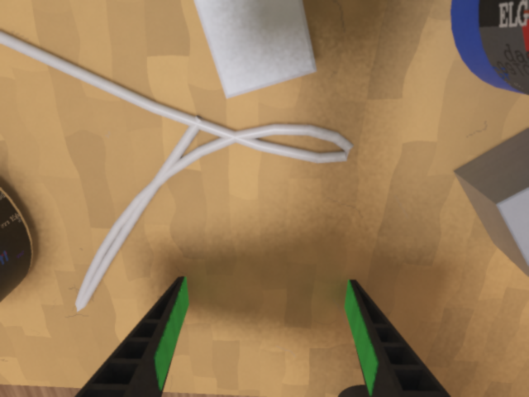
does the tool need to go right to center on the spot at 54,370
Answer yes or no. No.
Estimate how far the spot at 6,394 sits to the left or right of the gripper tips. 150 millimeters to the left.
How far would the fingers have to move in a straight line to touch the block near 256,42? 101 millimeters.
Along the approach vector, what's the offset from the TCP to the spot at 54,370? 7 millimeters.
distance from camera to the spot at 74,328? 160 millimeters.
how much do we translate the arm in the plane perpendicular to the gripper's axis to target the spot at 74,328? 94 millimeters to the left, 28 millimeters down.
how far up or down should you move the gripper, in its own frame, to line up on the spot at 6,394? 84 millimeters down.
